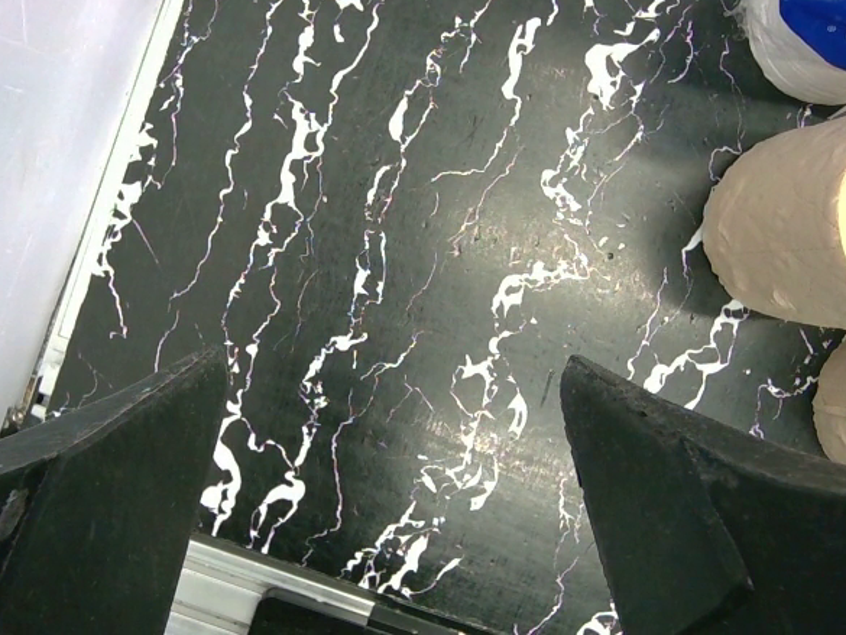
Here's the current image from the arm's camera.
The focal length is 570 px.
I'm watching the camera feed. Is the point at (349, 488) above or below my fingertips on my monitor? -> Below.
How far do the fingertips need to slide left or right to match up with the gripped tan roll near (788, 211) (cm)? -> Right by 19.0cm.
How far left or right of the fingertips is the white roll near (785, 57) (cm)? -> Right by 21.8cm.
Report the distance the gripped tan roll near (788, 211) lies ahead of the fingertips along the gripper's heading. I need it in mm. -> About 123mm.
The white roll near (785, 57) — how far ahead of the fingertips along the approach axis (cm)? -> About 22.2cm.
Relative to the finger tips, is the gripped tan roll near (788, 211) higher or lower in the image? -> Higher.
